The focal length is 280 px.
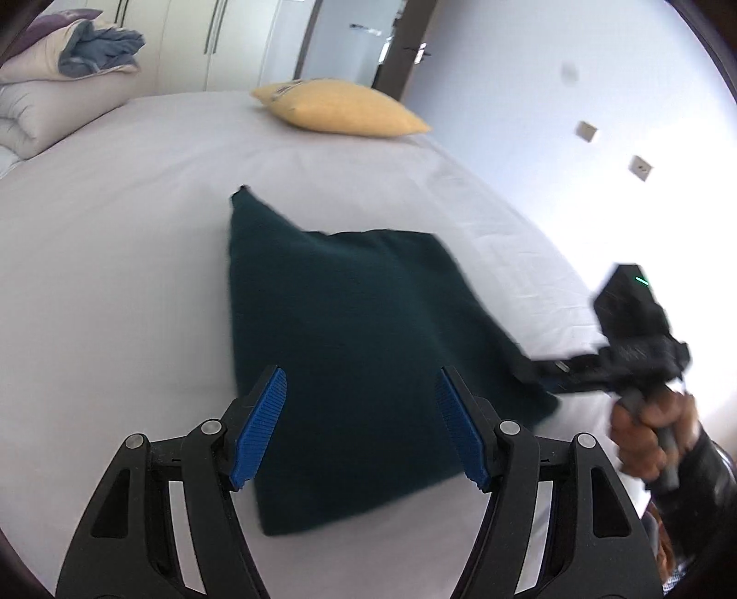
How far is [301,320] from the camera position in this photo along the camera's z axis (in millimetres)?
227

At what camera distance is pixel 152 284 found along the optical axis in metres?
0.247

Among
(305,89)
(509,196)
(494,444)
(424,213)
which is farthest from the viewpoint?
(509,196)

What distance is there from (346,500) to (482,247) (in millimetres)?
445

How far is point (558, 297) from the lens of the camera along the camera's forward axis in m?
0.433

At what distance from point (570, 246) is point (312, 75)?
3.135 m

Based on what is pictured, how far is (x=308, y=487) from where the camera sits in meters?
0.159

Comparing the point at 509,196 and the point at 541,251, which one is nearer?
the point at 541,251

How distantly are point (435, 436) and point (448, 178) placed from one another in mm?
667

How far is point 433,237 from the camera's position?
1.303ft

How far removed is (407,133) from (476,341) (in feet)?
2.436

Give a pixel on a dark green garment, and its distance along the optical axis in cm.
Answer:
(359, 322), 24.2 cm

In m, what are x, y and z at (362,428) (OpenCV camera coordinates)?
(0.003, 0.094, 0.189)

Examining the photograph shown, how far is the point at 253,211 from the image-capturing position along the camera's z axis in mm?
297

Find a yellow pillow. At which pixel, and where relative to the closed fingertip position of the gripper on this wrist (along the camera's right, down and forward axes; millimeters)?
[341,108], offset (-45, -522, 490)

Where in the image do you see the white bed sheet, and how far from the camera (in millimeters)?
(115,254), 259 millimeters

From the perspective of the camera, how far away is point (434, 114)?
198.4cm

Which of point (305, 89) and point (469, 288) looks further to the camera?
point (305, 89)

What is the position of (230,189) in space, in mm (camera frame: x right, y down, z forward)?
(-207, -174, 404)

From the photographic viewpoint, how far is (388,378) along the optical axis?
0.707 feet
